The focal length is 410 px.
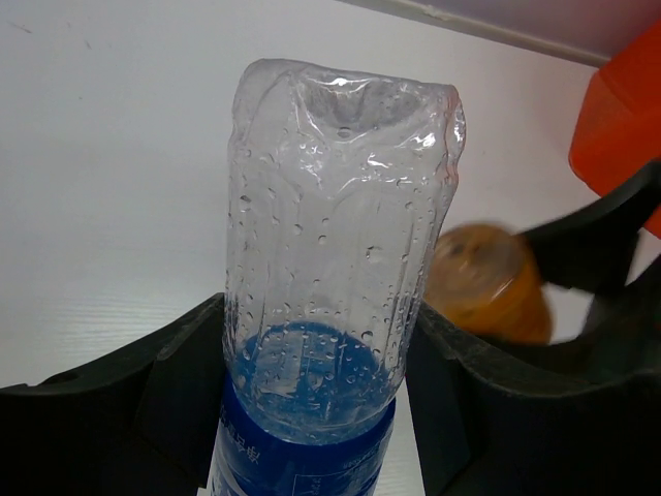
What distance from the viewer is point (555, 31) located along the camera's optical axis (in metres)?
0.617

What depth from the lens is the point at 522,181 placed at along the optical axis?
53.2cm

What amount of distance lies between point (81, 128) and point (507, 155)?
49.5cm

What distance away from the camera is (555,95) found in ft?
1.974

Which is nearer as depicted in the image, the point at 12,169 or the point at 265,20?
the point at 12,169

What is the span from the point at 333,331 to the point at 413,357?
0.027m

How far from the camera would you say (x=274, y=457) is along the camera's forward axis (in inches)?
4.69

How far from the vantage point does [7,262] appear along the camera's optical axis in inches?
12.86

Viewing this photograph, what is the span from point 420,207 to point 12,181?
14.81 inches

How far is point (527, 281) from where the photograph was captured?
206 millimetres

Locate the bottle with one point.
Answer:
(336, 248)

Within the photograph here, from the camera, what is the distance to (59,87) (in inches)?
14.84

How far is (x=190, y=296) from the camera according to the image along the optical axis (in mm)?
364

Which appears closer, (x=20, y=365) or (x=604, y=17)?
(x=20, y=365)

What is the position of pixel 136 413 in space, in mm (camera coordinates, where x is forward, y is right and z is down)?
(74, -36, 29)

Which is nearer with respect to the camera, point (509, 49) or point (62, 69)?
point (62, 69)

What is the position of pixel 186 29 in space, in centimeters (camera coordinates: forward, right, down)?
(43.5, -16.0, -24.4)

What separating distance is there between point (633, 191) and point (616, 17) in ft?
1.973
